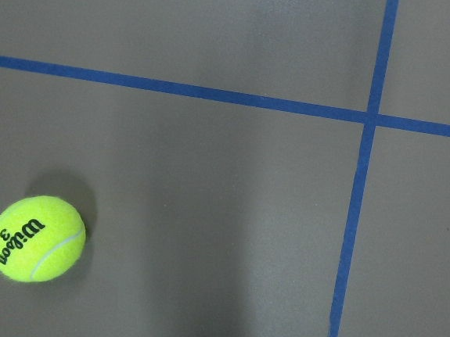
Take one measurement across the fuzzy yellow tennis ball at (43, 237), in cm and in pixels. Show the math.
Actual size ≈ 6.7 cm
Edges: (43, 195), (43, 281)
Size in the image = 281 − 195 = 86 px
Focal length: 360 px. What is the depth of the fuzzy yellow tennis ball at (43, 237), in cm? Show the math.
Distance from the camera = focal length × actual size ÷ size in the image = 360 × 6.7 ÷ 86 = 28.0 cm
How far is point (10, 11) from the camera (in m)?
0.33
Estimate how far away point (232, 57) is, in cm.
31.6
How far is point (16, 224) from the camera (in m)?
0.27
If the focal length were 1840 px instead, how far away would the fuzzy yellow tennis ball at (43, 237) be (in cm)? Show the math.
Distance from the camera = focal length × actual size ÷ size in the image = 1840 × 6.7 ÷ 86 = 143.3 cm
